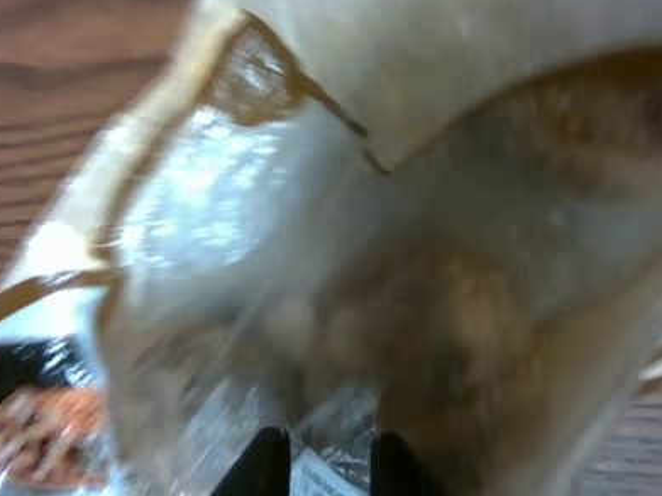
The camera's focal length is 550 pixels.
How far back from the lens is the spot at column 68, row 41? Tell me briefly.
Close to 132 millimetres.
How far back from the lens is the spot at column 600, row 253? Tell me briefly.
Close to 114 millimetres.
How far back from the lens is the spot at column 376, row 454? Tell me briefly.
Close to 82 millimetres.
